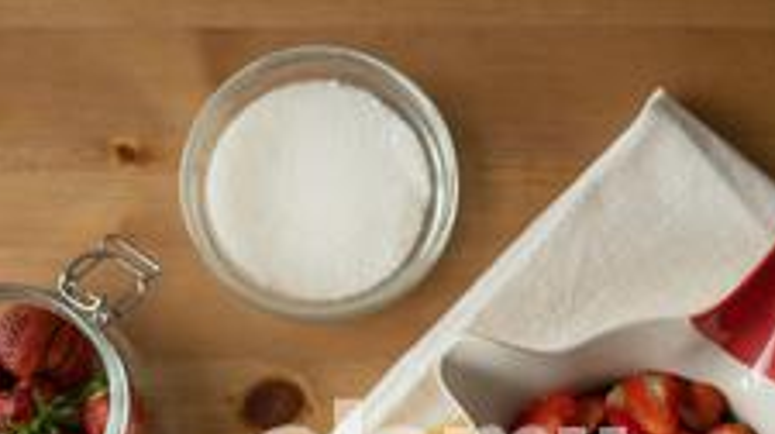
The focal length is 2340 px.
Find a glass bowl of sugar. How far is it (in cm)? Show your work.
Position in the image: (318, 184)
Edges: (187, 142), (452, 222)
Apparent size = √((452 − 187)² + (222 − 142)²) = 277 px
Physical size ≈ 12.5 cm
Distance from the camera = focal length × physical size ÷ apparent size = 2340 × 12.5 ÷ 277 = 105.6 cm
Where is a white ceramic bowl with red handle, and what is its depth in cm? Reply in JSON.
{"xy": [735, 370], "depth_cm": 99.2}
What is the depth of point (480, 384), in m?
0.989
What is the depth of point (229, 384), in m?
1.062
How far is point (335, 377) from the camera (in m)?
1.062
